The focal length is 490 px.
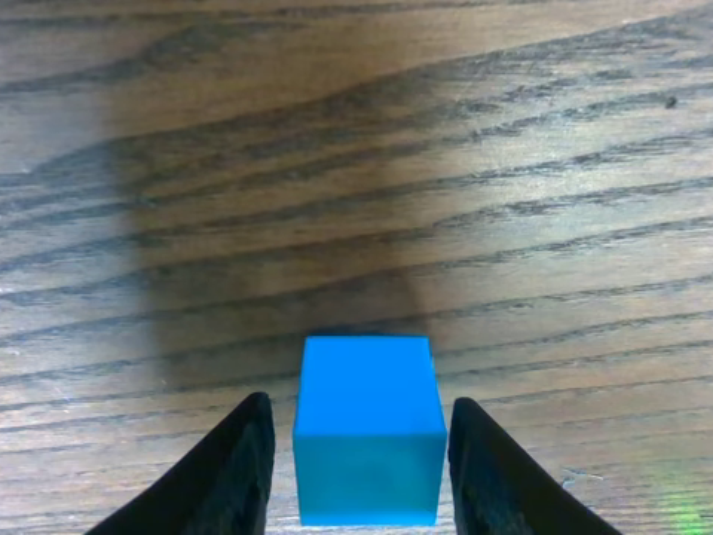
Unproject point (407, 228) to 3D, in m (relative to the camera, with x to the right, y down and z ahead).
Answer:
(0.009, -0.007, 0.090)

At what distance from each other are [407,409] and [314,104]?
0.053 m

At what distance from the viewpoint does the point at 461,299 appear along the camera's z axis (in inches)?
3.83

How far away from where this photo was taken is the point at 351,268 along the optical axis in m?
0.094

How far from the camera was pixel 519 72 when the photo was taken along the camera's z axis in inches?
3.03

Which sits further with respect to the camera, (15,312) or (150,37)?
(15,312)

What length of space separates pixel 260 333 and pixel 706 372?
0.323 ft

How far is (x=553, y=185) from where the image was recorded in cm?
8.6

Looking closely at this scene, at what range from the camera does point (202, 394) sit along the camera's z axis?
0.357ft

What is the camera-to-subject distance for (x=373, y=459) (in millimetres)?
80

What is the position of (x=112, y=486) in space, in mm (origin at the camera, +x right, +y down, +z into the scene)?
(-63, 56, 124)

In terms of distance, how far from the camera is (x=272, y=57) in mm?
75

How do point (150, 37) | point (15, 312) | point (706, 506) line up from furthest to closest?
1. point (706, 506)
2. point (15, 312)
3. point (150, 37)

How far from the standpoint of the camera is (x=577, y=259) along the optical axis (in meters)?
0.093

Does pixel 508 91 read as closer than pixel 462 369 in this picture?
Yes

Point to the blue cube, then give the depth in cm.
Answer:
(372,448), 7.9 cm

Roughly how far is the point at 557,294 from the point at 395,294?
33 mm
